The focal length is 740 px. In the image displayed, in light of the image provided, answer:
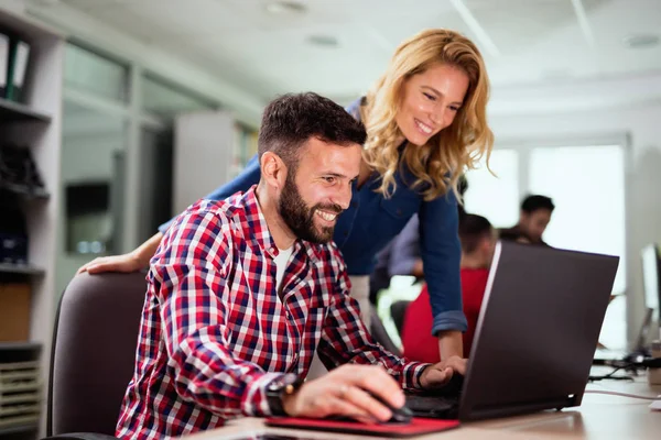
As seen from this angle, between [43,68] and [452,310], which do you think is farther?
[43,68]

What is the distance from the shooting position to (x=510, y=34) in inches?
211

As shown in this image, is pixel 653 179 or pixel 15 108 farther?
pixel 653 179

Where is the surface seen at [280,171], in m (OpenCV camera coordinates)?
(-0.09, -0.09, 1.37)

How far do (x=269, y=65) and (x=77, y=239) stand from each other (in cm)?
210

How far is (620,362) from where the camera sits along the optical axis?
2.42 meters

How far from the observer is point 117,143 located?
571cm

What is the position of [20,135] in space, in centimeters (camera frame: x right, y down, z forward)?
(-168, -46, 403)

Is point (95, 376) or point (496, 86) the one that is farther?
point (496, 86)

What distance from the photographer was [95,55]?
17.7 feet

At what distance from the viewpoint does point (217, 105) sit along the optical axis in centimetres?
685

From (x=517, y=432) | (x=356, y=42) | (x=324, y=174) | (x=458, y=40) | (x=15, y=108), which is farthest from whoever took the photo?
(x=356, y=42)

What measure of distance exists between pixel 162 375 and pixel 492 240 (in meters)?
2.14

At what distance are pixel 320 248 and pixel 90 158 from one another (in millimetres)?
4499

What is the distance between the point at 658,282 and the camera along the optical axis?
2.89 metres

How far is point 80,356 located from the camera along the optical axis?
1.33 meters

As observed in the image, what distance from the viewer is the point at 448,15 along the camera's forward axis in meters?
4.99

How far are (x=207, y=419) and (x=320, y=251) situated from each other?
0.43 m

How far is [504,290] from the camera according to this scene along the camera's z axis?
2.96ft

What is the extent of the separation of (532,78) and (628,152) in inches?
48.9

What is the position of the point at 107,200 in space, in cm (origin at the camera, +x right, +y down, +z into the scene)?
(-170, -15, 567)

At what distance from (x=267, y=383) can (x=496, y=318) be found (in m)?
0.29

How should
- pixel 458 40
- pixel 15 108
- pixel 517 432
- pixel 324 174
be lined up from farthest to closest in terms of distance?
1. pixel 15 108
2. pixel 458 40
3. pixel 324 174
4. pixel 517 432
